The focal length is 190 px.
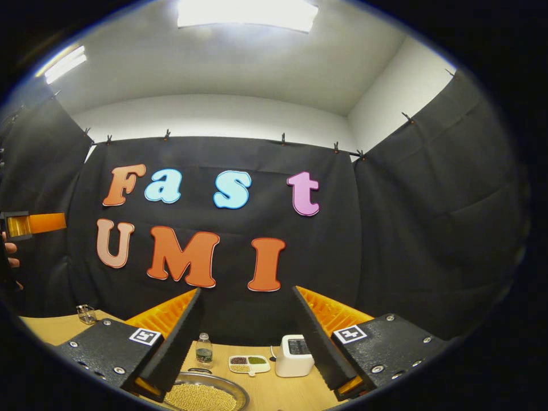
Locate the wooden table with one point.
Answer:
(279, 394)

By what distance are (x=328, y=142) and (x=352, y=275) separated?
2104mm

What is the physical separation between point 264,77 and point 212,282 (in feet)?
9.08

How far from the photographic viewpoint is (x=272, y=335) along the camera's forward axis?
709mm

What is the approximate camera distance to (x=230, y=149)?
1.09 metres

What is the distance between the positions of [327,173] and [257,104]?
2077 mm

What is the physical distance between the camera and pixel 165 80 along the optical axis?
175.3 centimetres

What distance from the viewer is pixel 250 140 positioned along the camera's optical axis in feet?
3.81

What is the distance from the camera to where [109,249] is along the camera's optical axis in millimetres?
639

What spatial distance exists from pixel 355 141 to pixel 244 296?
265.8cm

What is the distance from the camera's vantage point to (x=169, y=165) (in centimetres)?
94.2

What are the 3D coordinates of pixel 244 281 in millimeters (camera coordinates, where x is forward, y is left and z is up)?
(797, 133, -410)

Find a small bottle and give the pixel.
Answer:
[204, 349]

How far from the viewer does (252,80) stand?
2.05 m

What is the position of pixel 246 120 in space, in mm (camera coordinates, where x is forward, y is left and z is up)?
(2278, 342, 1352)

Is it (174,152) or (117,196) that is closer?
(117,196)

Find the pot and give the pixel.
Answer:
[205, 395]

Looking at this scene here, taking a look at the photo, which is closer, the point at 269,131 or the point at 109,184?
the point at 109,184

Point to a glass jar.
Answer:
[86,314]

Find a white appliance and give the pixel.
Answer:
(294,355)

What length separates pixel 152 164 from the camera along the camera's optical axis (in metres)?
0.91

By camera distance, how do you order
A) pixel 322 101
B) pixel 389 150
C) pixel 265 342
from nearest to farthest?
pixel 265 342
pixel 389 150
pixel 322 101
